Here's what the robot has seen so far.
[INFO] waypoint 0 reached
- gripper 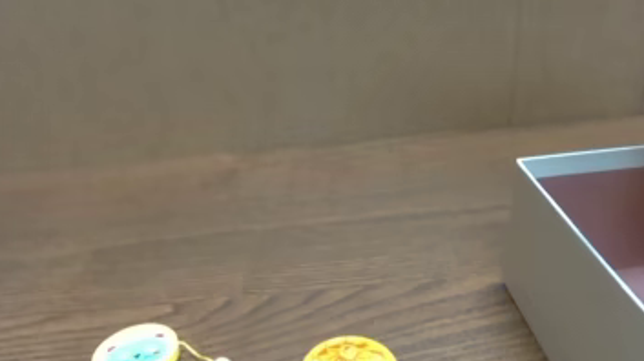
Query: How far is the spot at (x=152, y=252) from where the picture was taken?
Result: 45.9 centimeters
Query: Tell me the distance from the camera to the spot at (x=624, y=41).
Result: 59.7 centimeters
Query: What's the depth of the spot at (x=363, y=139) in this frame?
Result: 62.6 centimeters
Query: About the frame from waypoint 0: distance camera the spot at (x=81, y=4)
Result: 55.0 centimeters
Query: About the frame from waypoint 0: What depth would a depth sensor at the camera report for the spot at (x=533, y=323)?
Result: 34.5 centimeters
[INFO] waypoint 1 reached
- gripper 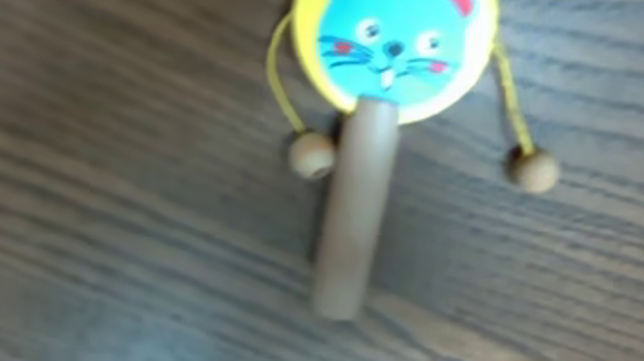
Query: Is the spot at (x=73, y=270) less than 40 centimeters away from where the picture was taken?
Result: yes
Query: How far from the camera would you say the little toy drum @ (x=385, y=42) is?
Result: 14.7 centimeters
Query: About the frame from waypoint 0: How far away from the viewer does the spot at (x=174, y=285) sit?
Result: 41.9 centimeters
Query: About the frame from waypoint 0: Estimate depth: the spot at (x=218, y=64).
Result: 58.3 centimeters
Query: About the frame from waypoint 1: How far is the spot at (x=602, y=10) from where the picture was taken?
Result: 15.7 centimeters
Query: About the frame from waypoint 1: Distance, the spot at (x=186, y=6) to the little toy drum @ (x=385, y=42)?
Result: 5.2 centimeters
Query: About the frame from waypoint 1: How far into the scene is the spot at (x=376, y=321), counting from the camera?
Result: 17.7 centimeters
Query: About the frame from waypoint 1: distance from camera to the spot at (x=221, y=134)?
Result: 16.4 centimeters
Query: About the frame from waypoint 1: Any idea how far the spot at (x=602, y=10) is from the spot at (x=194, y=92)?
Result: 11.1 centimeters
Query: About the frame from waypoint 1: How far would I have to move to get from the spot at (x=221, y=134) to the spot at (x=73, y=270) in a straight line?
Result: 6.0 centimeters
